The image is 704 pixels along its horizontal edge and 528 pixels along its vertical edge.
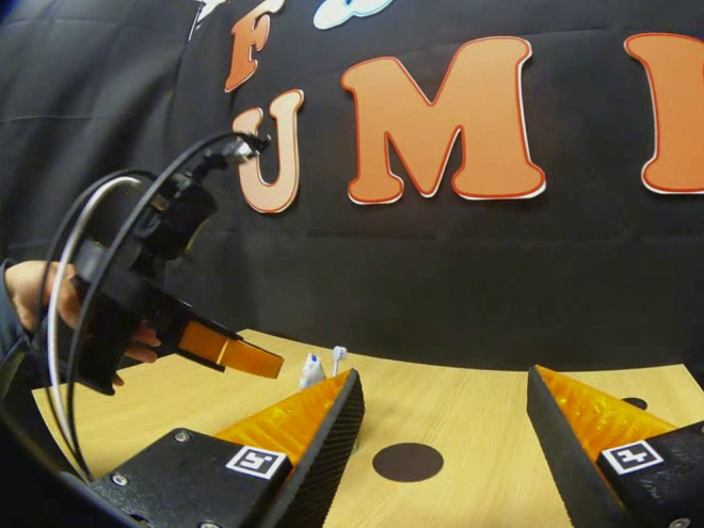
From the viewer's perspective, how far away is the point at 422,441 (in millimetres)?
421

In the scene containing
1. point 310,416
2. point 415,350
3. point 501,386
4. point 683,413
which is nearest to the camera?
point 310,416

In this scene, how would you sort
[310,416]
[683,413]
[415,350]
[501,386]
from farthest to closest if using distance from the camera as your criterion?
[415,350] > [501,386] > [683,413] > [310,416]

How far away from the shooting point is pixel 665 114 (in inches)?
10.88

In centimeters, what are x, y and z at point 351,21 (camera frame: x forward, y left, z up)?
(54.0, 3.9, 55.3)

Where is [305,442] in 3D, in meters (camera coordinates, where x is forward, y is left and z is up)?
(0.100, 0.020, -0.068)

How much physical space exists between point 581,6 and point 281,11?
72.6cm

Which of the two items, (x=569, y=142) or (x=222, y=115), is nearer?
(x=569, y=142)

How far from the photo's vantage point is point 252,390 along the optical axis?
0.610 metres

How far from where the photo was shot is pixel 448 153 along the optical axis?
1.609 feet

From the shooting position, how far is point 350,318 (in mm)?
731

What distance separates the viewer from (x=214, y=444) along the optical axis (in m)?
0.085

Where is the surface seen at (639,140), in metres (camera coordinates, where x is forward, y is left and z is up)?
(0.315, -0.386, 0.188)

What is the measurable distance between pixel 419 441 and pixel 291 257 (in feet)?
1.695

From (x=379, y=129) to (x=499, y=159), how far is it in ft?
0.731

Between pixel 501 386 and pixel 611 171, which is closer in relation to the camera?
pixel 611 171

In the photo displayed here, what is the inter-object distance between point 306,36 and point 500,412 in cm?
92.7

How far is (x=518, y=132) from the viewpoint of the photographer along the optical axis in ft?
1.361

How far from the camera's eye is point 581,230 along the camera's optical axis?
1.344ft

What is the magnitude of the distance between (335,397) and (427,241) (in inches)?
18.37

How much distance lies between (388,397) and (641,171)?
57.9 centimetres

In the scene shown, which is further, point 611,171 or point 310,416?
point 611,171

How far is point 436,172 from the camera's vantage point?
513mm
